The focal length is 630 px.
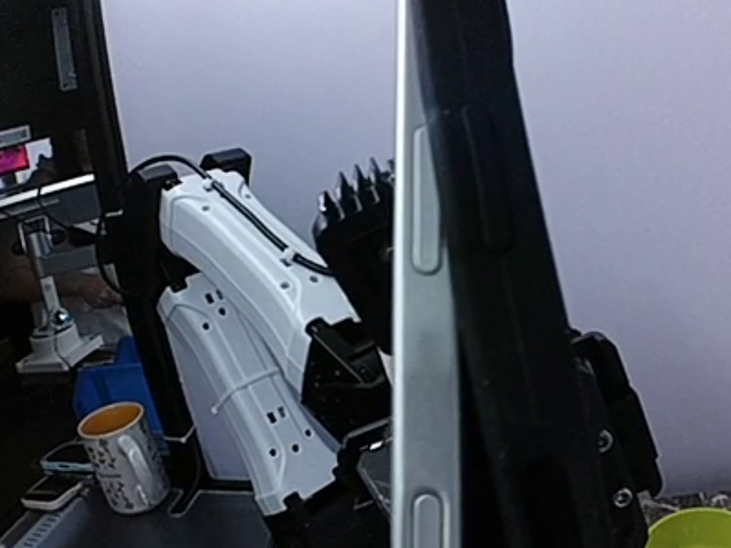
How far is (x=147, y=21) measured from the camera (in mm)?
630

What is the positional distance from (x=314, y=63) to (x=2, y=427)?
126.95 inches

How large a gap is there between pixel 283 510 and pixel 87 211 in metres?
0.55

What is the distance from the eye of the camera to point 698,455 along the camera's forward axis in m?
0.61

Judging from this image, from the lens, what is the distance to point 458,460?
6.4 centimetres

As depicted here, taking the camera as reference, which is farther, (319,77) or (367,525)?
(319,77)

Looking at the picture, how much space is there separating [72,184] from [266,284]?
0.55m

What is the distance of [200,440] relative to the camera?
2.483ft

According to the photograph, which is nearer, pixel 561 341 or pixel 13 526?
pixel 561 341

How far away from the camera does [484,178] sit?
0.225 feet

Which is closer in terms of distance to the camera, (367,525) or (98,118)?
(367,525)

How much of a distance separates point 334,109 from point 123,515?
547 millimetres

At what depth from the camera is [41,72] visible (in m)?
0.73

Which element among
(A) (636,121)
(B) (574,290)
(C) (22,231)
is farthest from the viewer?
(C) (22,231)

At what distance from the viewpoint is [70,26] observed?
2.036 feet

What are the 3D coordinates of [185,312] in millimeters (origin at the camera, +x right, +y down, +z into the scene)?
(-140, 29, 475)

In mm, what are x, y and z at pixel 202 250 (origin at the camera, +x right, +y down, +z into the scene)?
(-111, -17, 419)

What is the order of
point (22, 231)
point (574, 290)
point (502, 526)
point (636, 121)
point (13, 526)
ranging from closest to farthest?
point (502, 526), point (636, 121), point (574, 290), point (13, 526), point (22, 231)

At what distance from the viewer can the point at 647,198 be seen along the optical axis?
563mm

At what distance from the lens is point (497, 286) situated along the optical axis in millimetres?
66

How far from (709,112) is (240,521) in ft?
2.18

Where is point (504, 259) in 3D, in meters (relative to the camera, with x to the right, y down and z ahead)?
(0.015, -0.002, 0.067)

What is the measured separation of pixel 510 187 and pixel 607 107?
1.795 ft
